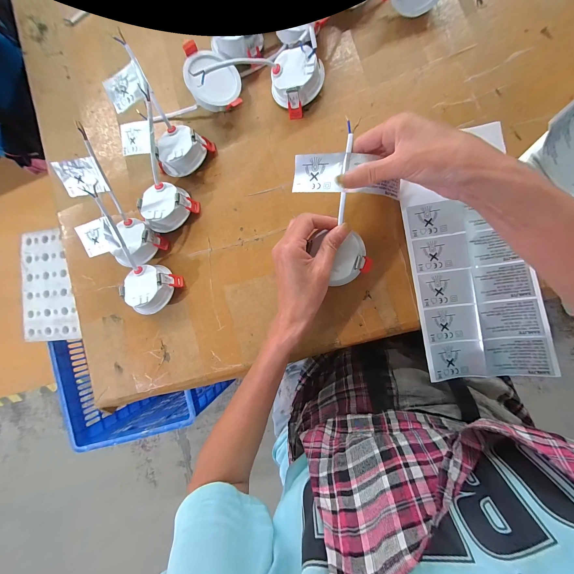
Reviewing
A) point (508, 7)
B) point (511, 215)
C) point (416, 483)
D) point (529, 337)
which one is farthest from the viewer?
point (508, 7)

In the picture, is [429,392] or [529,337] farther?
[429,392]

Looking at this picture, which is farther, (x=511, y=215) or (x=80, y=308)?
(x=80, y=308)

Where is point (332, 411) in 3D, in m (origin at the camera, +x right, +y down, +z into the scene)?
(0.063, 0.175, 0.343)

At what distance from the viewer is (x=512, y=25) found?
11.67 inches

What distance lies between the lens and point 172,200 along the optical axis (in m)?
0.335

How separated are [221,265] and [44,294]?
89.6 cm

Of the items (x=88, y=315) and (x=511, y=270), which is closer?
(x=511, y=270)

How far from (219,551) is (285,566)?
53mm

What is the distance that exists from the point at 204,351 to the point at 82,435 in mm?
936

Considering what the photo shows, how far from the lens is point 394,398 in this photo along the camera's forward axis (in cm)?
32.9

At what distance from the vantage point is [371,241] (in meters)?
0.315

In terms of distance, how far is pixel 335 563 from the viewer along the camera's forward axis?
0.146 meters

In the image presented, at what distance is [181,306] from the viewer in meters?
0.354

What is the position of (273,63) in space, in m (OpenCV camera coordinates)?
(-0.017, -0.289, 0.315)

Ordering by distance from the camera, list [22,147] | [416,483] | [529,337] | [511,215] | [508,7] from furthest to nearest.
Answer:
[22,147] > [508,7] > [529,337] > [511,215] > [416,483]

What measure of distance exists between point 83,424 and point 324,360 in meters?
1.008

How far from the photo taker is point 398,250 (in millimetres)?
308

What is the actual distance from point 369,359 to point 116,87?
1.653 ft

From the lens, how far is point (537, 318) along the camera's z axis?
26.6 cm

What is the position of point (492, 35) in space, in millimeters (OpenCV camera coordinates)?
(251, -308, 298)

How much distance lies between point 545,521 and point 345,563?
4.74 inches

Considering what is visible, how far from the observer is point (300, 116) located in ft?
1.105
